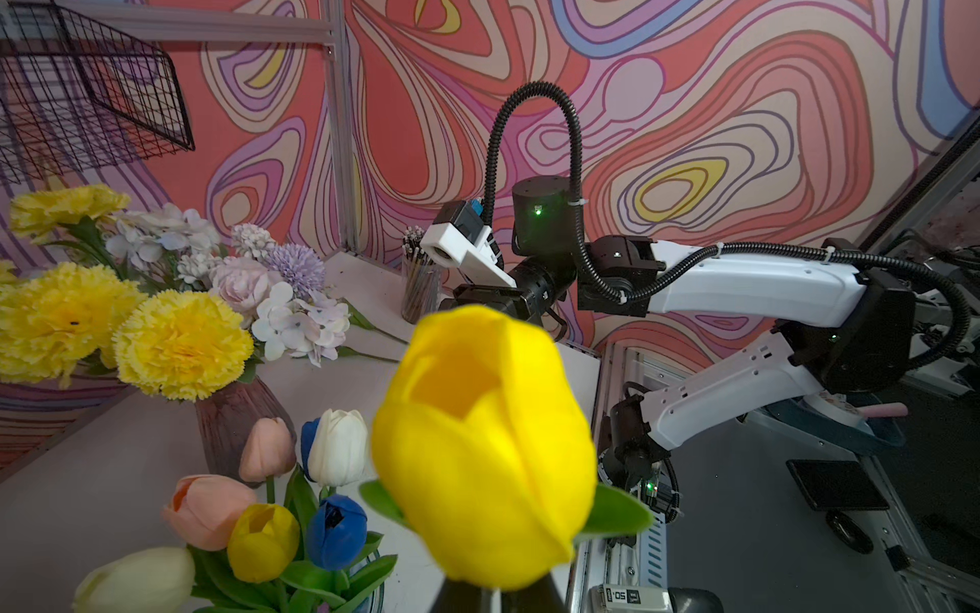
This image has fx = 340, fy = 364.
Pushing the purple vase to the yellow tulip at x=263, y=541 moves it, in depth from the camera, closer
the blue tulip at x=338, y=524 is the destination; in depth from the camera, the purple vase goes closer
